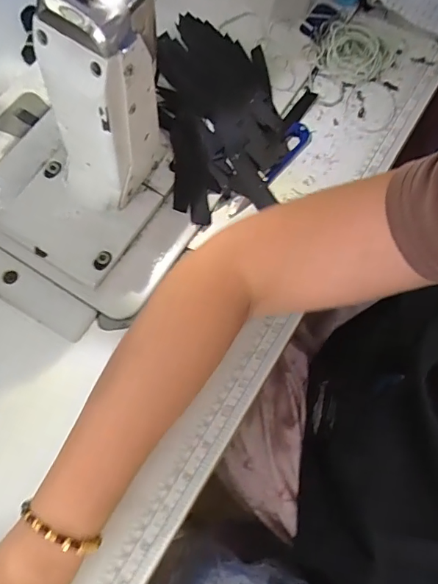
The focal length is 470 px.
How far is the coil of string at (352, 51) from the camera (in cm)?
48.2
